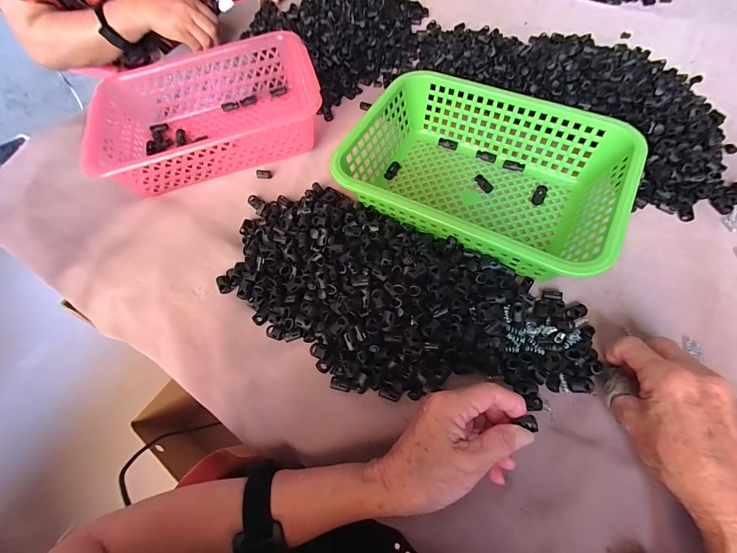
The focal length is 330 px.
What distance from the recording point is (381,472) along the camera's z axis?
245mm

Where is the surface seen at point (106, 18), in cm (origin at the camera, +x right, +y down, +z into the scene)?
(-44.9, -44.2, 56.2)

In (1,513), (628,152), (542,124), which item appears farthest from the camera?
(1,513)

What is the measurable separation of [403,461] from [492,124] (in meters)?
0.41

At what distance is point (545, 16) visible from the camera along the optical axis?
0.63 metres

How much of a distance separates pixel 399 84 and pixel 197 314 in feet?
1.24

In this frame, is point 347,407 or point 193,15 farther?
point 193,15

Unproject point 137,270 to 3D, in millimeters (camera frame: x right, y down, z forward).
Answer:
(-273, -8, 386)

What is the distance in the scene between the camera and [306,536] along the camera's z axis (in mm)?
244

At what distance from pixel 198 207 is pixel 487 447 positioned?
1.383 feet

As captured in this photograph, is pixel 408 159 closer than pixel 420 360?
No

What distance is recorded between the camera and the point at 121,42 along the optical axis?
1.946ft

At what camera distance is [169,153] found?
15.69 inches

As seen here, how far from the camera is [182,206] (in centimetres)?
43.4

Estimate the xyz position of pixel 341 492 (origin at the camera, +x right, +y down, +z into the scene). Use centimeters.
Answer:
(-2.0, 15.7, 23.7)

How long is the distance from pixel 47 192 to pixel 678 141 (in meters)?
0.85

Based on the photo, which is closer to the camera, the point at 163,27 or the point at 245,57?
the point at 245,57

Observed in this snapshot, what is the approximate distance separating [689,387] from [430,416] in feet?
0.59

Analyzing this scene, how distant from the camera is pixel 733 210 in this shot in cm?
39.3

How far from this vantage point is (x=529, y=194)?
0.42 meters

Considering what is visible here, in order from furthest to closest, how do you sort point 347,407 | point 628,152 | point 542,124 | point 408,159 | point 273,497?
point 408,159
point 542,124
point 628,152
point 347,407
point 273,497

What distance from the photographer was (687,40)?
57.1 cm

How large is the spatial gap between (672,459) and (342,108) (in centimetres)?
56.6
